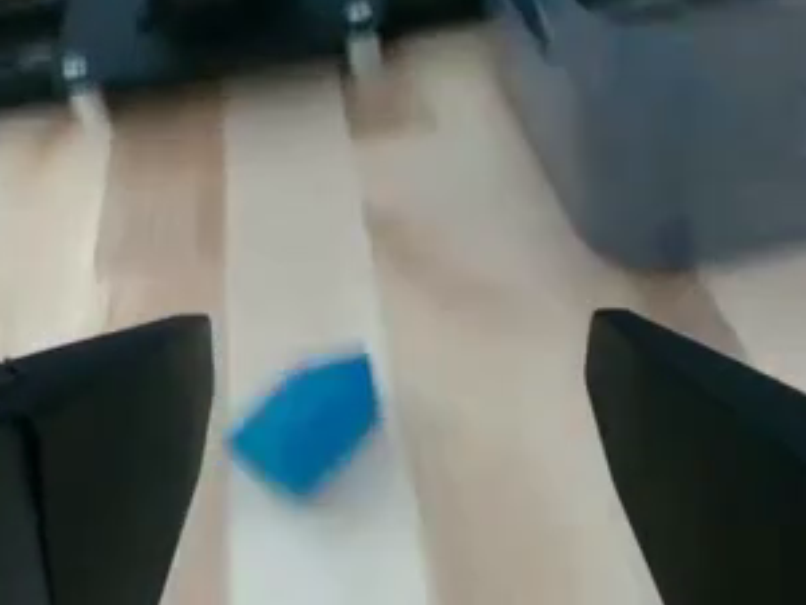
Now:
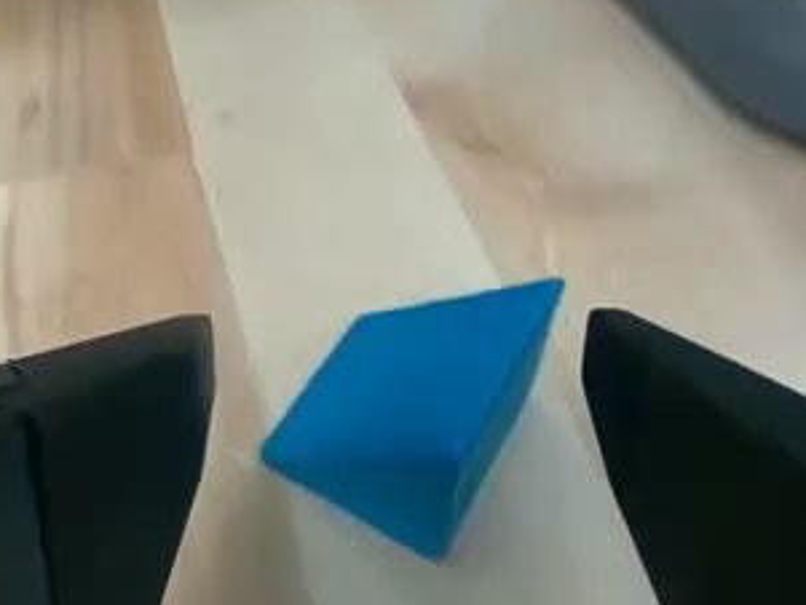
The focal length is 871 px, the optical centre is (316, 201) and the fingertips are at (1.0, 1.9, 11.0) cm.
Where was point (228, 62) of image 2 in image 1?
[261, 199]
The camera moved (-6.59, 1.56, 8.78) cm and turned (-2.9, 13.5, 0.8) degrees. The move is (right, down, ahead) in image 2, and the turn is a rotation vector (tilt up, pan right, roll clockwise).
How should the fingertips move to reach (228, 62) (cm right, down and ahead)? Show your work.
Match in image 1: (261, 199)
Lens distortion: small
Corrected for the turn = (261, 199) rotated by (2.9, -13.5, -0.8) degrees = (47, 156)
Disparity in x = 47 - 228 = -181 px
Pixels from centre = 47 - 316 = -269 px
Depth = (focal length · move right - pixels from centre · move ahead) / disparity = (871 · (-6.59) - (-269) · 8.78) / (-181) = (-5739.89 - (-2361.82)) / (-181) = -3378.07 / (-181) = 18.7 cm
Right of the camera = (x - centre x) · depth / focal length = (228 - 316) · 18.7 / 871 = -1.9 cm
Down from the camera = (y - centre y) · depth / focal length = (62 - 201) · 18.7 / 871 = -3.0 cm
From the fingertips = (right, down, depth) - fingertips = (-1.9, -3.0, 18.7) - (1.0, 1.9, 11.0) = (-2.9, -4.9, 7.7) cm
Is that point where the fingertips would close? no
